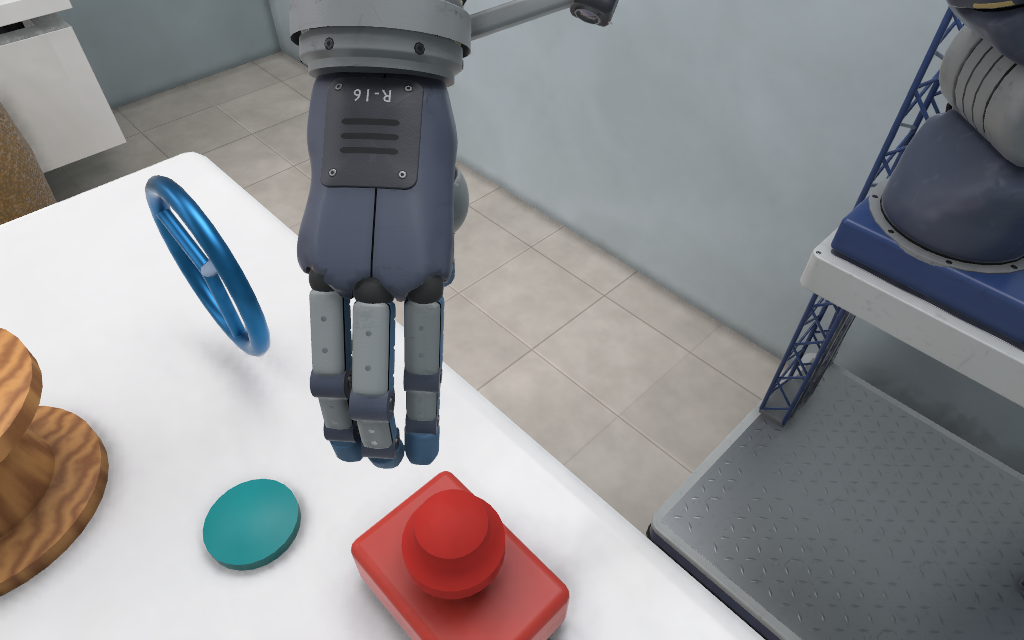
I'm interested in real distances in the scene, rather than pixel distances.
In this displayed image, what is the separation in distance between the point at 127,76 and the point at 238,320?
2.572 meters

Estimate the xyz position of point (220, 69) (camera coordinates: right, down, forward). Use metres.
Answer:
(-1.259, -1.082, 2.828)

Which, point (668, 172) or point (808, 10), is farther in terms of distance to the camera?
point (668, 172)

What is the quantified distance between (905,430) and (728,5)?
0.954 m

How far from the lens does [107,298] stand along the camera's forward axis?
0.674 m

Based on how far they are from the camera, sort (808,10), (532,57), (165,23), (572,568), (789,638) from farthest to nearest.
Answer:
(165,23) → (532,57) → (808,10) → (789,638) → (572,568)

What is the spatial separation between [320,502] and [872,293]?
55.8 cm

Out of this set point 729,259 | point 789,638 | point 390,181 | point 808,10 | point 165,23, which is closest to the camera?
point 390,181

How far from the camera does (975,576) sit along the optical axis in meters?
1.156

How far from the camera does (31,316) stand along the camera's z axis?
2.153ft

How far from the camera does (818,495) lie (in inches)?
49.71

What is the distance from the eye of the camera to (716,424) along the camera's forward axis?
1.591m

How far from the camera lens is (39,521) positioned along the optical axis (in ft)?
1.593

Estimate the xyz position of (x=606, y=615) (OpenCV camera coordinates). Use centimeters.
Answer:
(6.6, 20.8, 46.0)

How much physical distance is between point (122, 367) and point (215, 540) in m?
0.227

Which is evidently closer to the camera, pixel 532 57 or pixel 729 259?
pixel 729 259

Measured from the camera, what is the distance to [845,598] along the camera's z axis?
112.9cm

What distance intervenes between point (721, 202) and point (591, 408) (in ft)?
1.968

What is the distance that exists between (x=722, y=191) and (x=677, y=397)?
1.703ft

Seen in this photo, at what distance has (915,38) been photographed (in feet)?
3.715

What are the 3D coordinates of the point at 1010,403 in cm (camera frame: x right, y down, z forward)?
(101.9, 17.1, 133.8)

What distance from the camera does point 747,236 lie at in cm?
160.6

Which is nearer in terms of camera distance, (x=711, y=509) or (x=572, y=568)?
(x=572, y=568)
